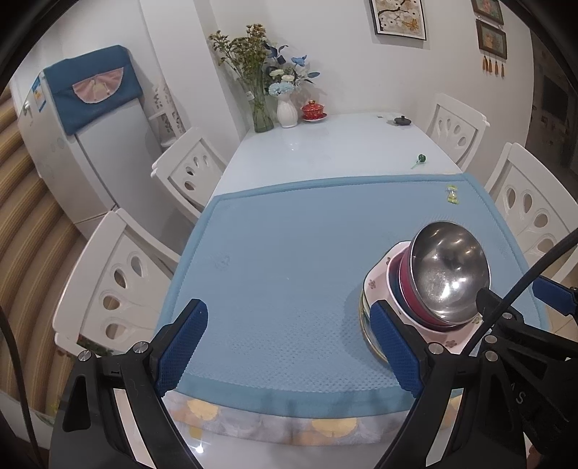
Tell me which of point column 107, row 182 and point column 314, row 252 is more distant from the lens.
Answer: Farther: point column 107, row 182
Tell me how far into the scene point column 155, row 133 sits, measured from the camera. (in centimeters)
Answer: Roughly 99.8 cm from the viewpoint.
What distance is point column 358, row 192 from the camera at, in centimeters?
Answer: The camera is 48.6 cm from point column 358, row 192.
What's the z-distance of point column 391, row 378 from the camera, in centimeters?
Answer: It's about 22.8 cm away.
